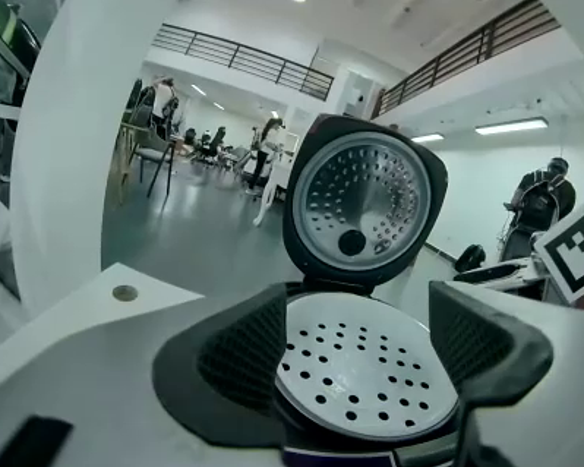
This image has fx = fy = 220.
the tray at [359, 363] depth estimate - 27.4 centimetres
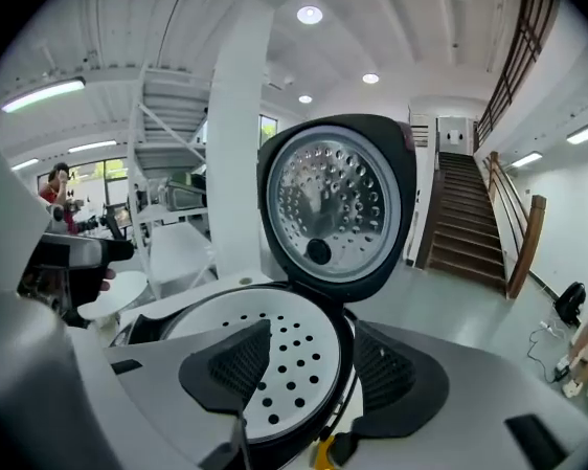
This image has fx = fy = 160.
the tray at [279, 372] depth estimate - 16.4 centimetres
